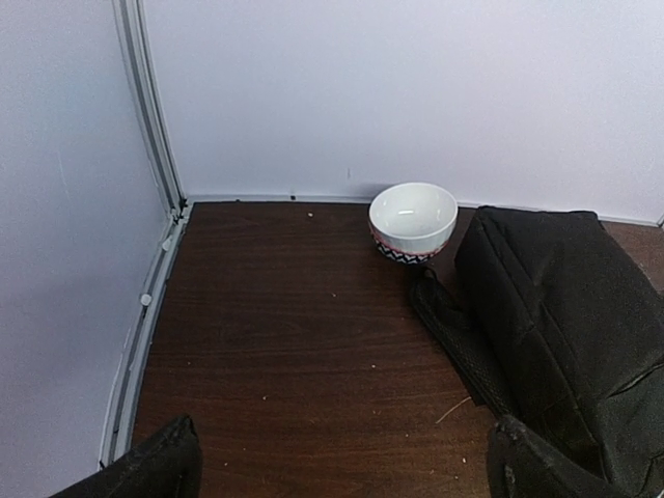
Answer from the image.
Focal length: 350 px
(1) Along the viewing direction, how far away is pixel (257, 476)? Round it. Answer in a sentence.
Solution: The distance from the camera to pixel (257, 476) comes out to 30 cm.
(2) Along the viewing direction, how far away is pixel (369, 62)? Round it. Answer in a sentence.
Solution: The distance from the camera to pixel (369, 62) comes out to 43 cm.
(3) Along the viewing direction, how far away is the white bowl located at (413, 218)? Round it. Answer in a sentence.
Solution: The distance from the camera to the white bowl located at (413, 218) comes out to 47 cm.
